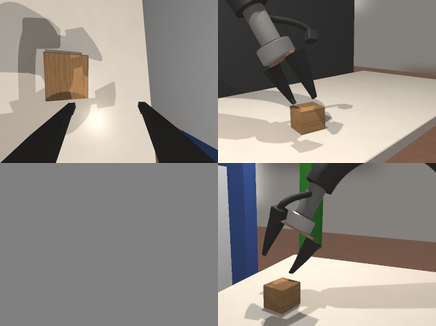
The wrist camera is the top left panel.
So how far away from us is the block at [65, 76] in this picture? 13.1 cm.
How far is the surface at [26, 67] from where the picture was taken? 15.8 cm.
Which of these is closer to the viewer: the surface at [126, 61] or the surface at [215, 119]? The surface at [126, 61].
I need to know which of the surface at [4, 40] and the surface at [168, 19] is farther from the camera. The surface at [168, 19].
